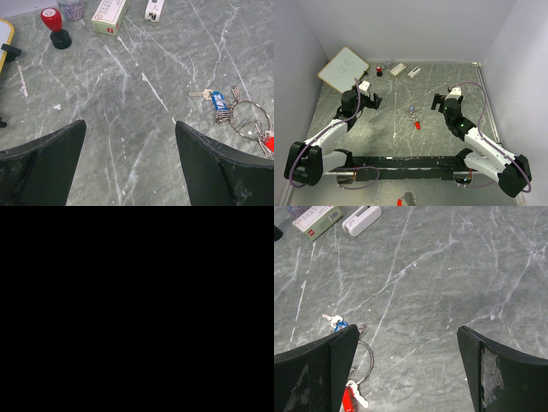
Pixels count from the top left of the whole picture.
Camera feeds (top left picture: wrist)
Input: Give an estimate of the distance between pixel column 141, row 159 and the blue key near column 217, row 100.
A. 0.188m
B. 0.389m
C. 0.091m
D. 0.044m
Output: A.
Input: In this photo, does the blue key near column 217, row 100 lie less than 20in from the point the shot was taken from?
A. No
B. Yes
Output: B.
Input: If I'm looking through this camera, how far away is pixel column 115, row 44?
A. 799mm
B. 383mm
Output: B.
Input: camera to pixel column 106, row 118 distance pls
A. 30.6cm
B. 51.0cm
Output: A.
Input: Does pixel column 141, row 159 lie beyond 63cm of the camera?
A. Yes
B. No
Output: B.
